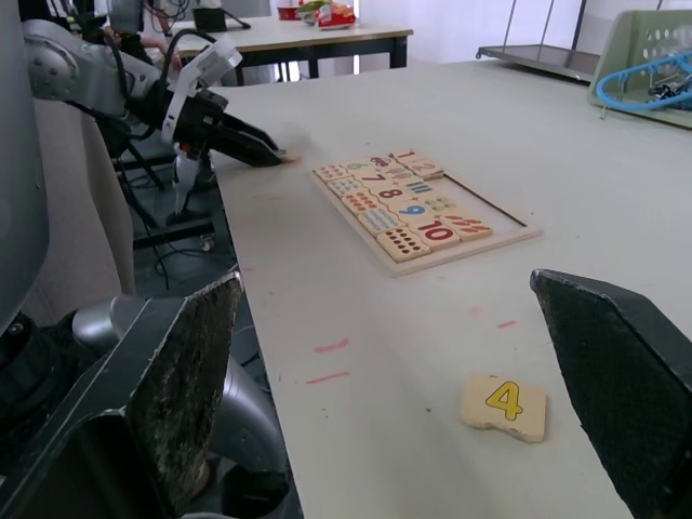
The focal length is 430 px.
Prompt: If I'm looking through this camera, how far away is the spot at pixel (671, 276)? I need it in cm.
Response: 26.9 cm.

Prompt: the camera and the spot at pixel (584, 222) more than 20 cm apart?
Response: Yes.

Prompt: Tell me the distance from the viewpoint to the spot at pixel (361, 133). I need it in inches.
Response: 21.2 in.

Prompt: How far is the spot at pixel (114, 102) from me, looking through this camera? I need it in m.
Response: 0.412 m.

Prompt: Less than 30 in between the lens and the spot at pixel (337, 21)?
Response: No.

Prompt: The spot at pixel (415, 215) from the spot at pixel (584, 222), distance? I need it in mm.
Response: 132 mm.

